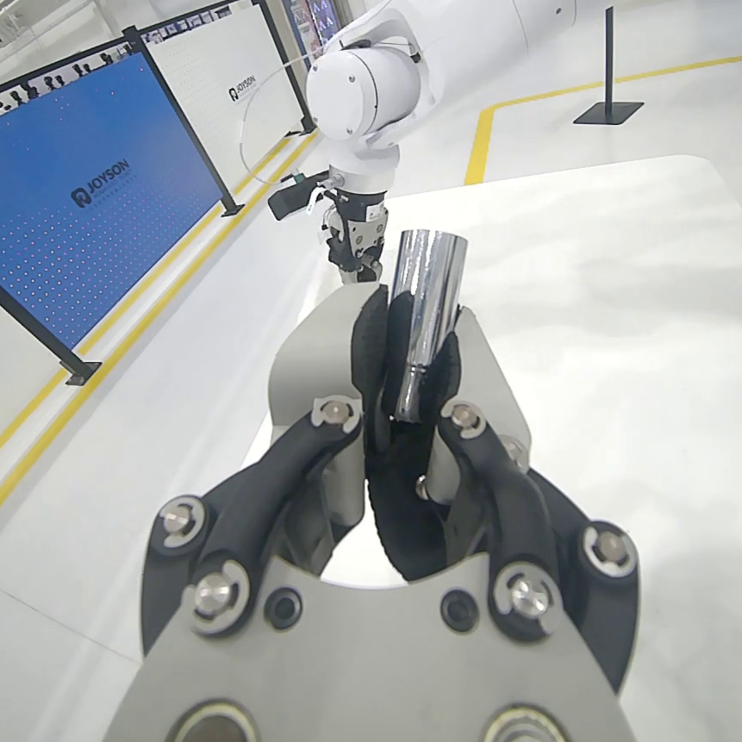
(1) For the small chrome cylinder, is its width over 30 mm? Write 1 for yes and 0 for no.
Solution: 0
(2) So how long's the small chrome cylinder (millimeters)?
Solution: About 51 mm
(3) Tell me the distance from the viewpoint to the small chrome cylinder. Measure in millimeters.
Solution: About 108 mm
